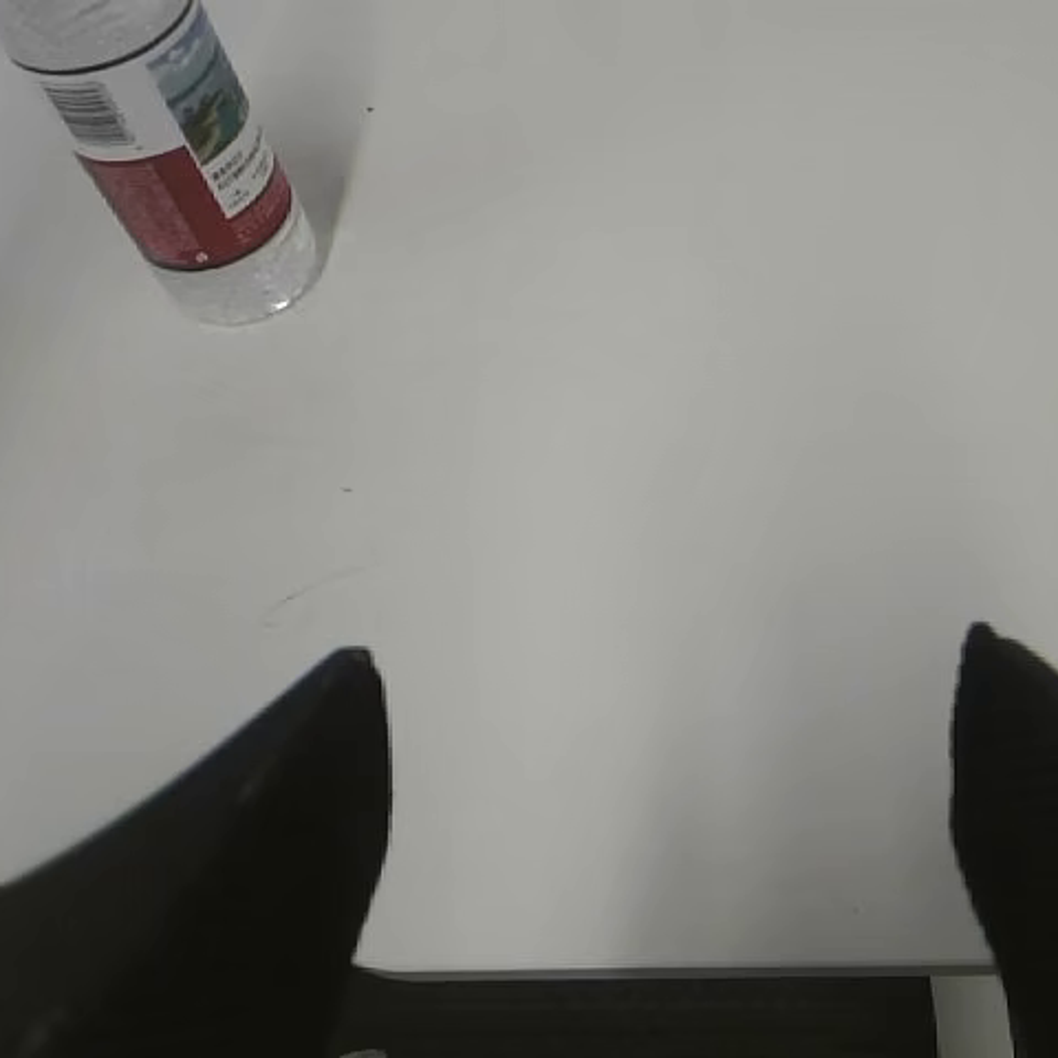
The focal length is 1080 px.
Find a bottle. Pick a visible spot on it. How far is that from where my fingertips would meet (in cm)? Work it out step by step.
Where the fingertips would meet: pixel (669, 716), depth: about 12.1 cm
Bottle: pixel (179, 155), depth: about 38.3 cm
Forward = object depth - fingertip depth = 38.3 - 12.1 = 26.2 cm
Right of the fingertips: about -17.4 cm
Down from the fingertips: about -14.3 cm
Total distance = sqrt(forward^2 + right^2 + down^2) = sqrt(26.2^2 + (-17.4)^2 + (-14.3)^2) = 34.5 cm
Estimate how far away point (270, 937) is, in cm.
8.9
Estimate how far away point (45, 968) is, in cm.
6.5
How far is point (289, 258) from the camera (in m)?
0.445
